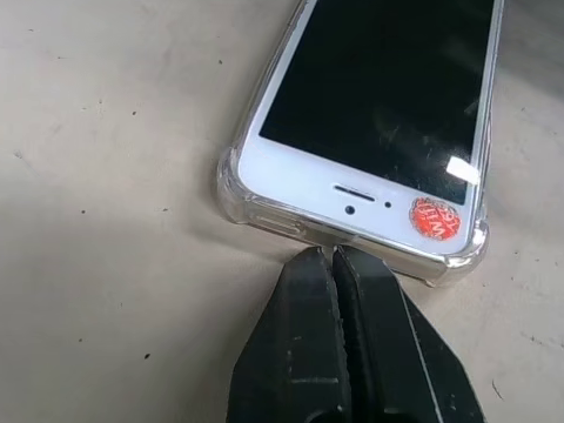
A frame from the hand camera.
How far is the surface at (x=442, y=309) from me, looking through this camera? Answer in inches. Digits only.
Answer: 4.1
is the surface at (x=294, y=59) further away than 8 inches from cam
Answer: No
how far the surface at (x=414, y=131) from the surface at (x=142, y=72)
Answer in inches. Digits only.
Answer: 2.9
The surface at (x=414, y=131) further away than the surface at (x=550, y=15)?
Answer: No
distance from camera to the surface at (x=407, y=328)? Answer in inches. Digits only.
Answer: 2.6
